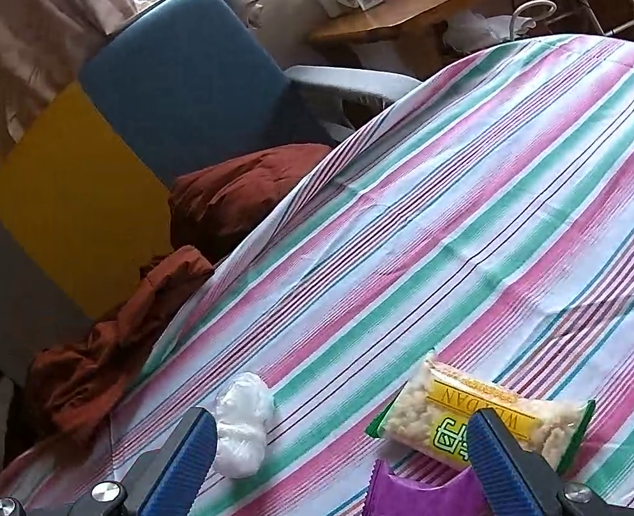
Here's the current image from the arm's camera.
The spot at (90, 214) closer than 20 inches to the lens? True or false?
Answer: False
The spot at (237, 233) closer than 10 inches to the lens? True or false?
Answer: False
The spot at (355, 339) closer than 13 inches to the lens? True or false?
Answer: True
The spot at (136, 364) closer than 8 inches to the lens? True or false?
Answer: False
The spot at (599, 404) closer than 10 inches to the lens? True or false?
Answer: True
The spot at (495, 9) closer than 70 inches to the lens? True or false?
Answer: True
